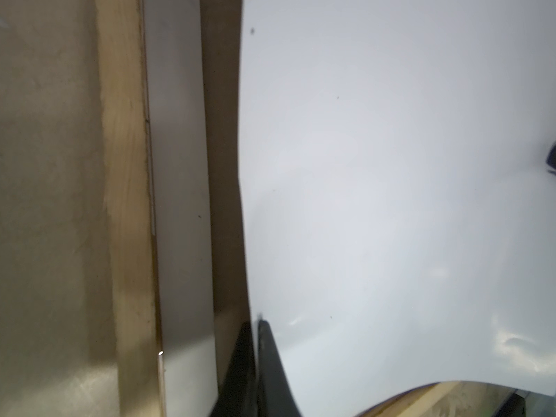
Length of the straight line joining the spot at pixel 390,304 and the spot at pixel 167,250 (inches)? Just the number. 4.6
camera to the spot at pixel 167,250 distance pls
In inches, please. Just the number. 4.4
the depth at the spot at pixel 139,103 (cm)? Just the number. 10.1
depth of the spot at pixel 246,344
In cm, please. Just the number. 7.8
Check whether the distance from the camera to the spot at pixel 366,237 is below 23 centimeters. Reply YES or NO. YES
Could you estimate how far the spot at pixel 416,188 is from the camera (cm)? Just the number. 11.9
